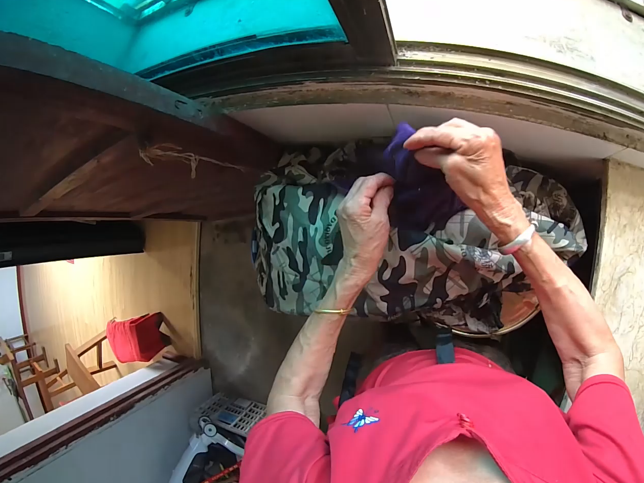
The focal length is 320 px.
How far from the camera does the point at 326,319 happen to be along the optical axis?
1.264ft

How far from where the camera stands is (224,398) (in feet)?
4.974

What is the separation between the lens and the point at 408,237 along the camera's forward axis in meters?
0.413

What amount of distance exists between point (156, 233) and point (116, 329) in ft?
1.964

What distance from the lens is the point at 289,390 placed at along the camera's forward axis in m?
0.363

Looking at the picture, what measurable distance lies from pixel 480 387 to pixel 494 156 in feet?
0.767

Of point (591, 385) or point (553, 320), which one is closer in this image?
point (591, 385)

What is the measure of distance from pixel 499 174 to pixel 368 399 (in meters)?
0.263

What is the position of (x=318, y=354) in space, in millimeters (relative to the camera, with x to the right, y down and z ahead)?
(-7, 141, 382)

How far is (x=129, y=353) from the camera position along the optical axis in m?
1.430

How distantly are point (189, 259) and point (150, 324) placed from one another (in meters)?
0.440

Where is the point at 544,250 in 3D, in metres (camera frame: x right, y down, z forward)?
(0.217, 0.006, 0.255)

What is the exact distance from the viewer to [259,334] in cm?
150.0

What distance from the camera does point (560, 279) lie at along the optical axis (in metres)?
0.242

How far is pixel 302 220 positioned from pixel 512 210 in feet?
1.073

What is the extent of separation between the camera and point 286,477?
0.720 feet

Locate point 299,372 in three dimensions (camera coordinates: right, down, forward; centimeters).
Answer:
(-3.3, 16.3, 37.3)

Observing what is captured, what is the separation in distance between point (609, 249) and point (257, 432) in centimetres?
52.8

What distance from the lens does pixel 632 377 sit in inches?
11.32
